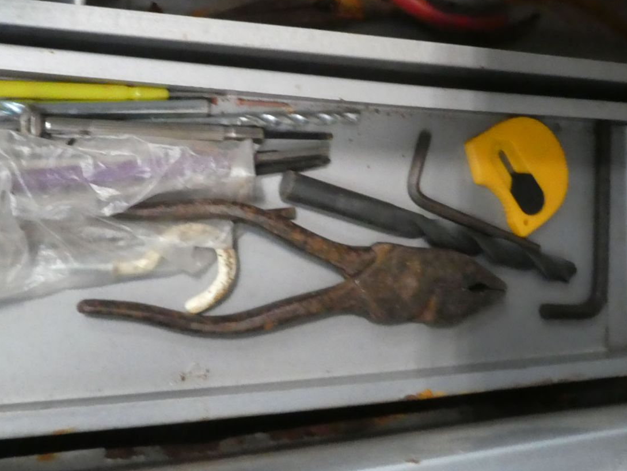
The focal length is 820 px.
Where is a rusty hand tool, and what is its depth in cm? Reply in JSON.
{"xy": [360, 290], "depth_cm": 38.9}
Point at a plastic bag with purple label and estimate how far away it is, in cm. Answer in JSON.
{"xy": [40, 213], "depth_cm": 34.2}
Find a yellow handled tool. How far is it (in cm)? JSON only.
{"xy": [33, 90], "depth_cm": 33.4}
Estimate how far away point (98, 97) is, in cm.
34.0
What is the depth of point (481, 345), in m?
0.43
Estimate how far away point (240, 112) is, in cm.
38.2
